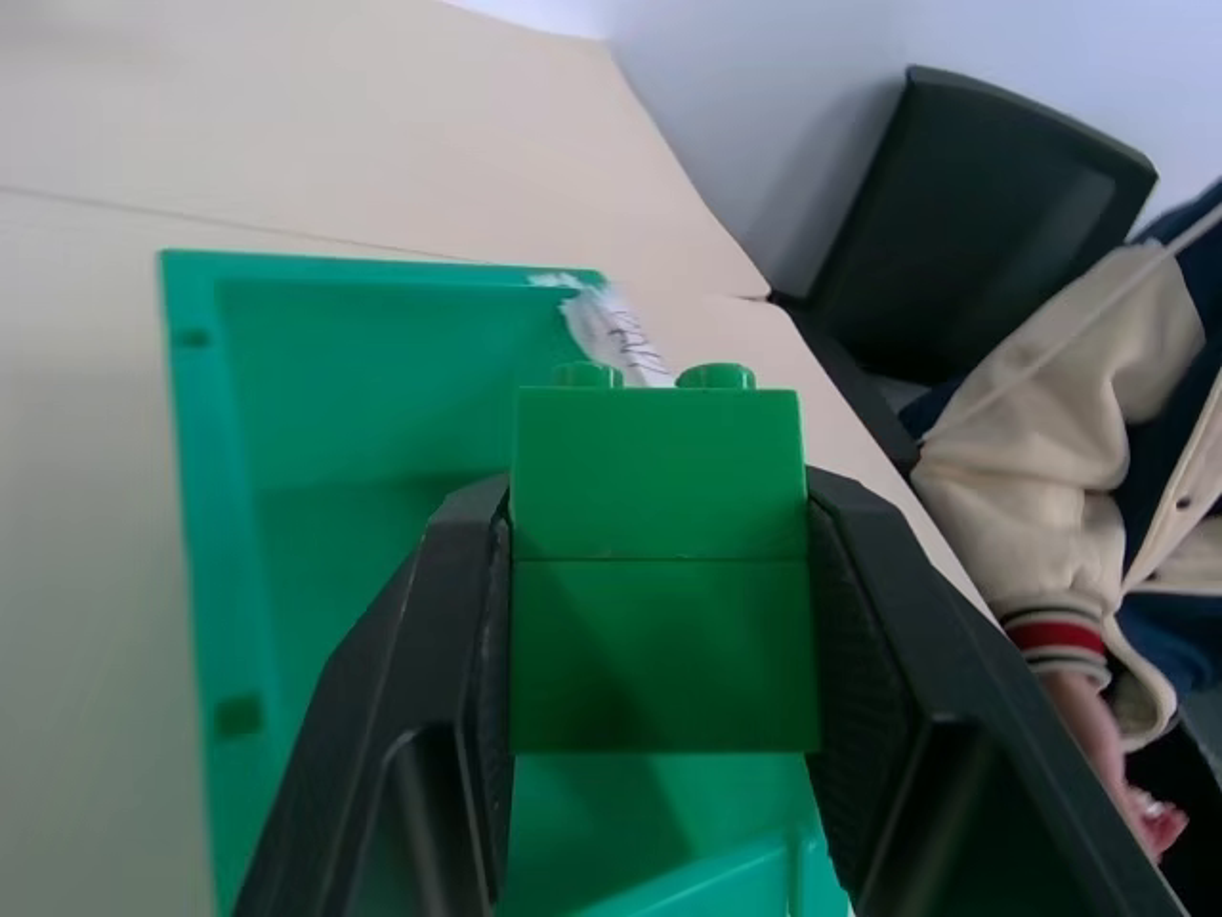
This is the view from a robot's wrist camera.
In the real world, how long is the green block? Reply in plain English.
Answer:
A ruler laid along the green block would read about 0.032 metres.
Ignore everything else; how wide is the green block? Reply in plain English.
Answer:
A grasp on the green block requires a jaw opening of about 0.019 metres.
If I'm looking through this camera, how far away is the green block? Reply in plain English.
Answer:
Relative to the camera, the green block sits at a depth of 0.080 metres.
